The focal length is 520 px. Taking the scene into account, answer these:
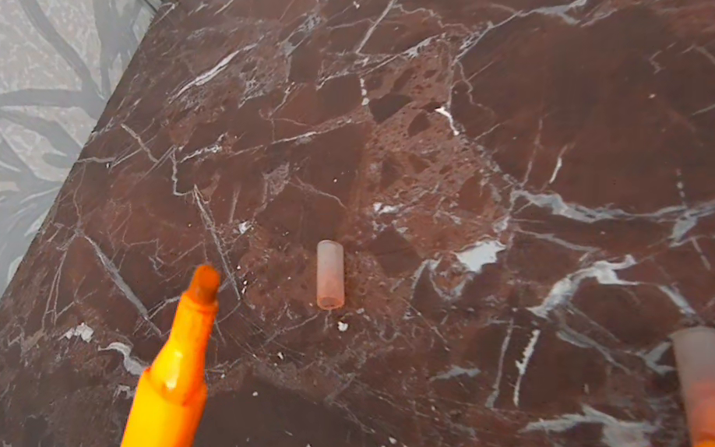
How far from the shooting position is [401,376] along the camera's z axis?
0.27m

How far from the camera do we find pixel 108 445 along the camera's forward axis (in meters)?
0.34

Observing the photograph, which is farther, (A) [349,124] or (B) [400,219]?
(A) [349,124]

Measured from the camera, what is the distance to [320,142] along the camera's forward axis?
0.39m

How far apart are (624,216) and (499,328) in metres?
0.07

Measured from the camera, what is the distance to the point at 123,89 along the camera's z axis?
660 mm

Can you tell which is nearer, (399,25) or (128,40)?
(399,25)

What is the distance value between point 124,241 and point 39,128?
1.024 feet

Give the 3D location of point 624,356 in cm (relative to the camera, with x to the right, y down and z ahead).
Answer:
(9.6, 4.8, 23.6)

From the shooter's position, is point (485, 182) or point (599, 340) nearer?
point (599, 340)

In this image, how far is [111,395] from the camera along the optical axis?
36.6 centimetres

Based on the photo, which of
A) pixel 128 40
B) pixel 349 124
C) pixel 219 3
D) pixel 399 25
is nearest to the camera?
pixel 349 124

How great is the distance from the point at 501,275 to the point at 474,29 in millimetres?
168

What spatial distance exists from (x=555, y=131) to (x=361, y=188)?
108 mm

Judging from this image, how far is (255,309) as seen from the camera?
1.113 feet

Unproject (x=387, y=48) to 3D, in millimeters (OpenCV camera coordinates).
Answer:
(17, -119, 405)

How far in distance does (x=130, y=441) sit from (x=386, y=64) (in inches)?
13.20

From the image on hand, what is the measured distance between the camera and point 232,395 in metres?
0.31

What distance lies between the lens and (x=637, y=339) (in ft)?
0.78

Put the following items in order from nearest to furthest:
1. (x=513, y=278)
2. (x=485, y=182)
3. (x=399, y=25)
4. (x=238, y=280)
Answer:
(x=513, y=278) → (x=485, y=182) → (x=238, y=280) → (x=399, y=25)

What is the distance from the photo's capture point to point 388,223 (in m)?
0.32

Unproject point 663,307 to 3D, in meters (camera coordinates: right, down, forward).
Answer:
(0.111, 0.030, 0.239)

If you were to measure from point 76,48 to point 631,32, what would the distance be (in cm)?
66.6
